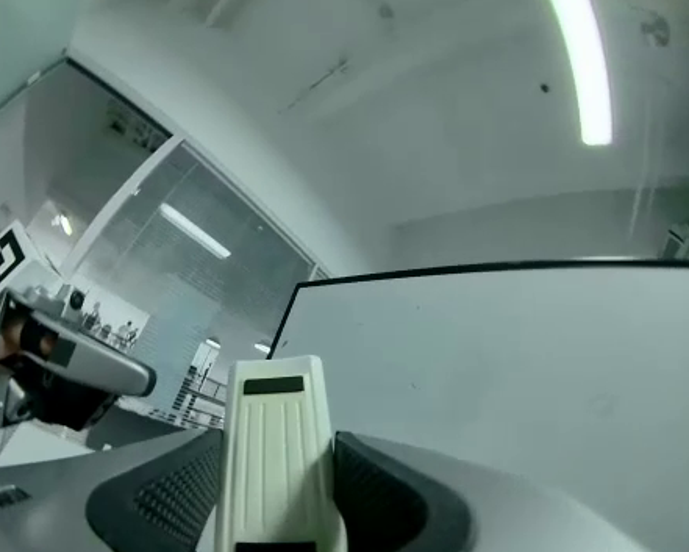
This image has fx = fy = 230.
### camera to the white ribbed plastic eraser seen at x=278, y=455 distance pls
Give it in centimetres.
7.9 cm

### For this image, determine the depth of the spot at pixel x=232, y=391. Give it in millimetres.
93 mm

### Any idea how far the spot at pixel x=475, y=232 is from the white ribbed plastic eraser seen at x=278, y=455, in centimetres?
303.4 cm

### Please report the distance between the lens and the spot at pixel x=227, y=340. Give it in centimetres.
120.2 cm

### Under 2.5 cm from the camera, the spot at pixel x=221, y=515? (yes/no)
no

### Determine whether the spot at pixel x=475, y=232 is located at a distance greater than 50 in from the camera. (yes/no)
yes

